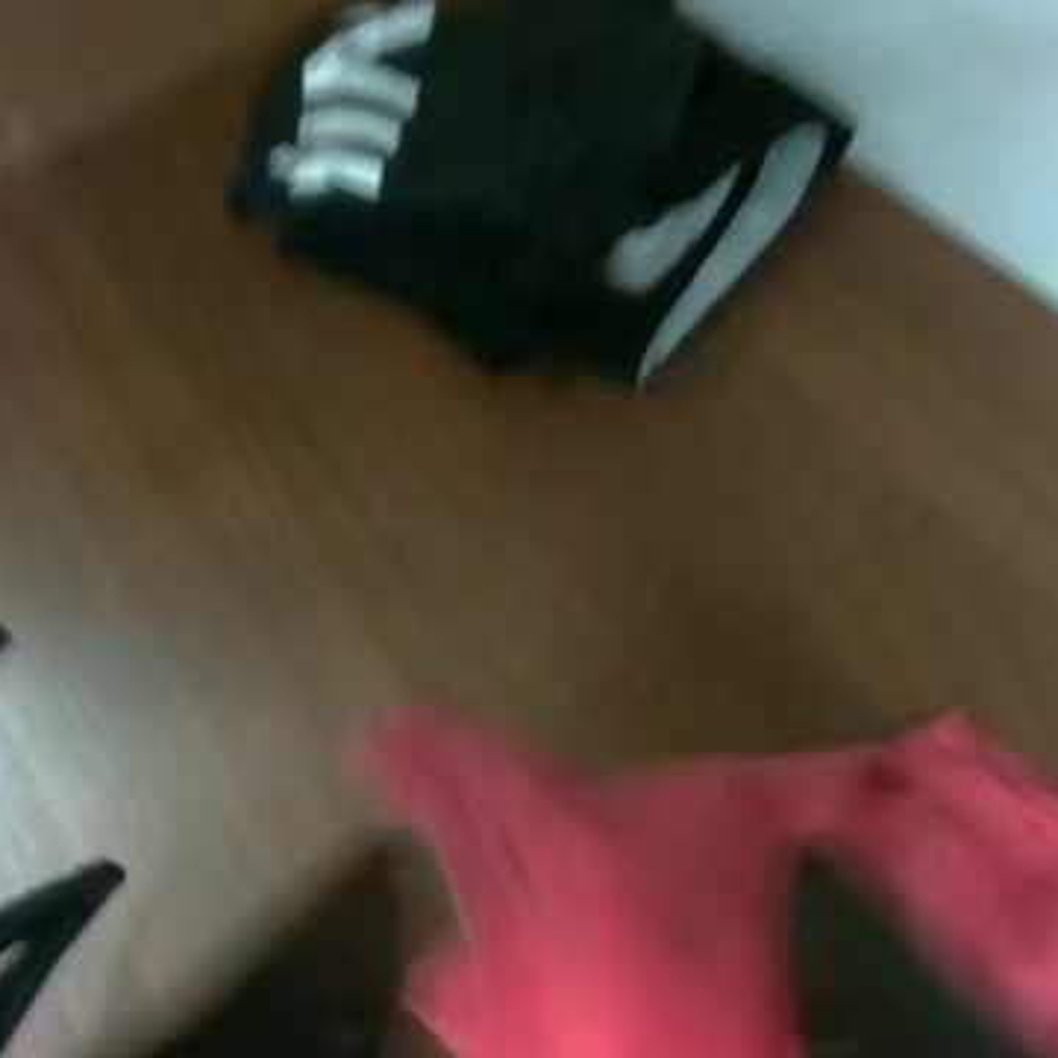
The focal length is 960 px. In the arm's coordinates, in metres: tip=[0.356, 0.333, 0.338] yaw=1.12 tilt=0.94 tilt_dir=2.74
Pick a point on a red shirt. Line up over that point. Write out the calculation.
Red shirt: pixel (615, 959)
Spot straight below the gripper: (653, 1012)
Gap right in the picture: about -0.015 m
Gap up in the picture: about 0.020 m
Picture right, in the arm's axes = (cos(yaw), sin(yaw)) = (cos(1.12), sin(1.12)) = (0.436, 0.900)
Picture up, in the arm's axes = (-sin(yaw), cos(yaw)) = (-0.900, 0.436)
Move = gap right * picture right + gap up * picture up = -0.015 * (0.436, 0.900) + 0.020 * (-0.900, 0.436) = (-0.025, -0.005) m
Target = tip + move = (0.356, 0.333) + (-0.025, -0.005) = (0.331, 0.328) m
Distance to move = sqrt((-0.025)^2 + (-0.005)^2) = 0.025 m
Lined up before moving (within 0.02 m)? 0.025 >= 0.02, so no
